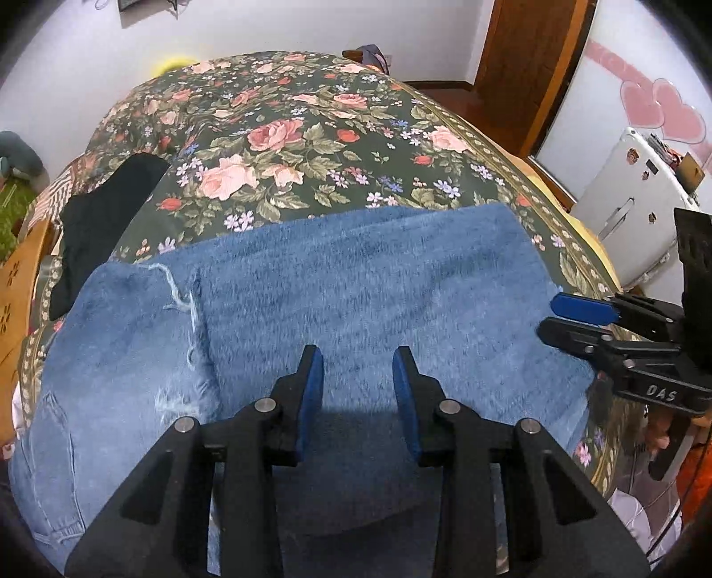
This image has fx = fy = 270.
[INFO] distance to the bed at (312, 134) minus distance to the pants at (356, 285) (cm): 11.0
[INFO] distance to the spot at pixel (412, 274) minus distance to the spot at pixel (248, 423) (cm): 8.2
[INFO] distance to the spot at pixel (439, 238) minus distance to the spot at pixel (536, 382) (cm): 4.4
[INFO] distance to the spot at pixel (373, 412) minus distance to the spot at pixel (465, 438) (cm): 4.8
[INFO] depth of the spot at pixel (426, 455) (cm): 6.4
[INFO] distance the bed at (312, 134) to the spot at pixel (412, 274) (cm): 20.2
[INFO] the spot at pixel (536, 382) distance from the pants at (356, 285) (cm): 11.7
